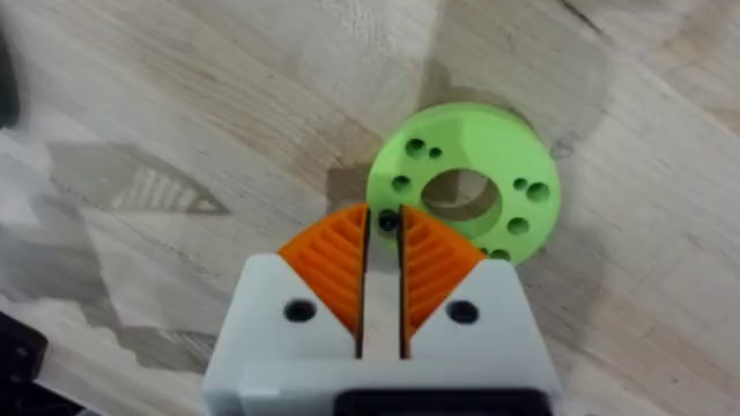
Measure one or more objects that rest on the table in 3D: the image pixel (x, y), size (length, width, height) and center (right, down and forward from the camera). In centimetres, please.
green plastic disc: [494, 142]; [8.6, 6.2, 2.8]; [4.9, -1.6, 19.6] cm

